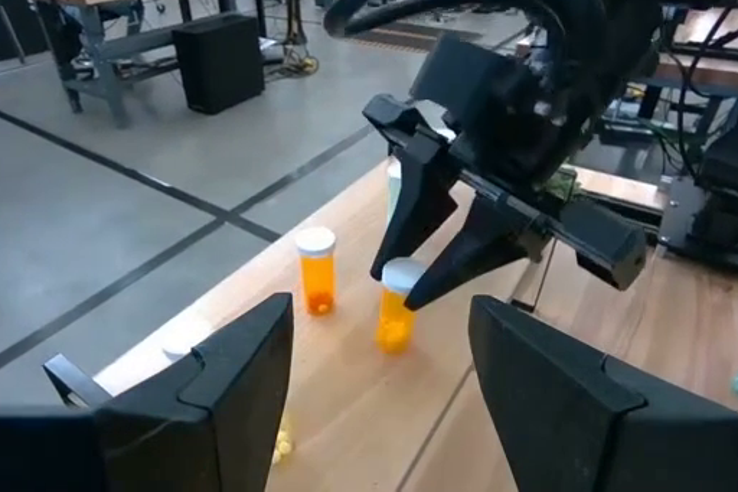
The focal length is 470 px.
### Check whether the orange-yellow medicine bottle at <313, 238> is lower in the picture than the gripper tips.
no

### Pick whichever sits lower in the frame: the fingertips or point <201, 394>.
point <201, 394>

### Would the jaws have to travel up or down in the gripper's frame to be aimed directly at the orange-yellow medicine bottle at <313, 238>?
down

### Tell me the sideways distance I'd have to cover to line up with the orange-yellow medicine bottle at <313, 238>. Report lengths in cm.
left: 3.3

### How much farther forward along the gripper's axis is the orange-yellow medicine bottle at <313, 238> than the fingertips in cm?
19.5

